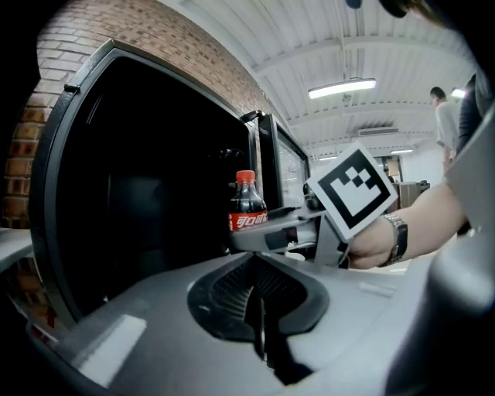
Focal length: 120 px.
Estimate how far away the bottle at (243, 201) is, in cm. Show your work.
True size ≈ 4.8 cm
Edge pixels: (230, 201), (264, 201)
Size in the image = 264 - 230 = 34 px
Depth = focal length · true size / size in the image = 120 · 4.8 / 34 = 16.9 cm
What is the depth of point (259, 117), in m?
0.29
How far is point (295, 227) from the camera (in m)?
0.12
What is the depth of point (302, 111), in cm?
235.8
